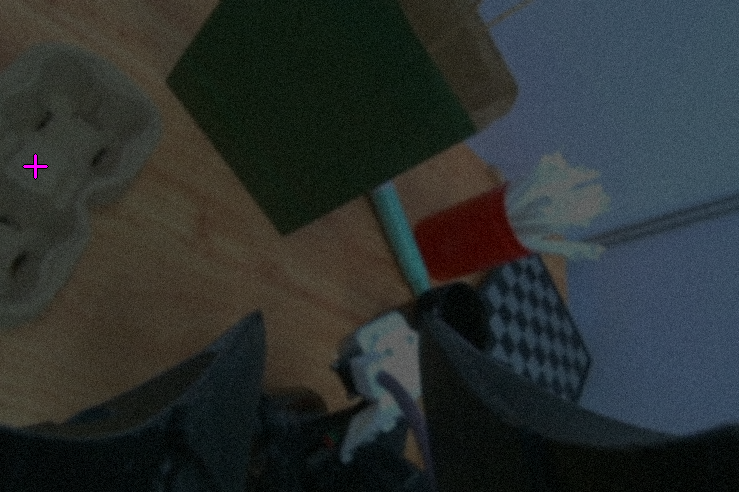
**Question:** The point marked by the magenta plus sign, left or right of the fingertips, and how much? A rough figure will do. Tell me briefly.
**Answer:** 211 millimeters left, roughly.

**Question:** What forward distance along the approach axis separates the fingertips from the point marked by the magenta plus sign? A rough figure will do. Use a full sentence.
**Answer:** The point marked by the magenta plus sign is 176 millimeters ahead.

